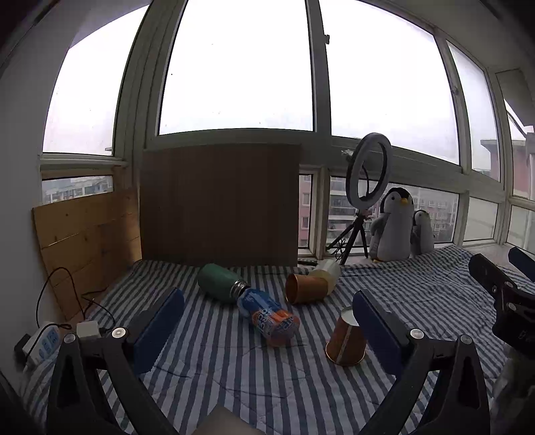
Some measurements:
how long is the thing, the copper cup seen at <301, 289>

102 millimeters.

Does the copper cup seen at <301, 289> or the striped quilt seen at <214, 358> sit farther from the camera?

The copper cup.

